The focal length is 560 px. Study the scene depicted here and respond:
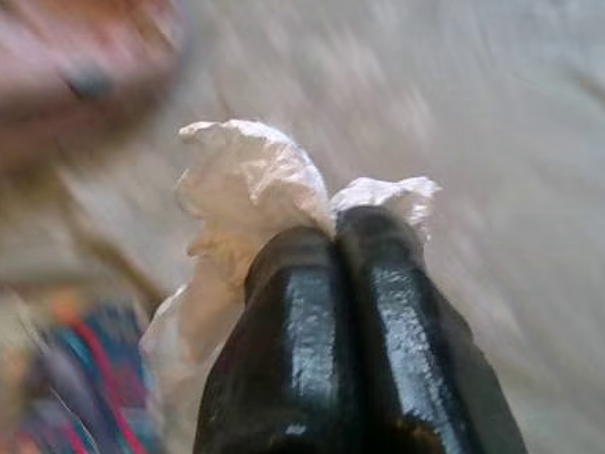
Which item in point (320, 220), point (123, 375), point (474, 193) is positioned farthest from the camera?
point (474, 193)

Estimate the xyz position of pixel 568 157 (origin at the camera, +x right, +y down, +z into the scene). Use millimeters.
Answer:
(238, -62, 493)

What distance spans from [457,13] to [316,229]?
0.602m

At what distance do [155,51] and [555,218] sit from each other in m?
0.373

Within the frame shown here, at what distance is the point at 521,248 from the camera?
1.408 ft

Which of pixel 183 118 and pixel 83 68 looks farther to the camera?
pixel 183 118

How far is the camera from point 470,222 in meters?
0.443

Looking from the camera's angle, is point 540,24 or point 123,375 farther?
point 540,24

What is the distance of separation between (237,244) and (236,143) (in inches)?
0.78

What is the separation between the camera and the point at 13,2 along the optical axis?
21.86 inches

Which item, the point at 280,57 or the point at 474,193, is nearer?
the point at 474,193

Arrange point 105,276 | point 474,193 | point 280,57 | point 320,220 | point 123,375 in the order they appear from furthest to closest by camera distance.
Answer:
point 280,57 → point 474,193 → point 105,276 → point 123,375 → point 320,220

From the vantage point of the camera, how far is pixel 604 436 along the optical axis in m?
0.345

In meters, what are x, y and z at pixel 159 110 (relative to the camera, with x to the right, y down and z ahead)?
(-0.128, -0.105, 0.504)

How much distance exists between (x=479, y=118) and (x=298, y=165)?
0.457 meters

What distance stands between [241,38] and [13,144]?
0.249 m

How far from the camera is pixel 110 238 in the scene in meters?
0.413

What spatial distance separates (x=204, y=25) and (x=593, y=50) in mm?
415

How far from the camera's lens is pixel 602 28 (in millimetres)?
617

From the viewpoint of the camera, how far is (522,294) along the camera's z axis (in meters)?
0.404

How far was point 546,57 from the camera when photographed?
0.578 m

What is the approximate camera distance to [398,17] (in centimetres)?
60.9

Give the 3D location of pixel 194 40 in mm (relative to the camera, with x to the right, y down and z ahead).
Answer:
(-109, -188, 567)
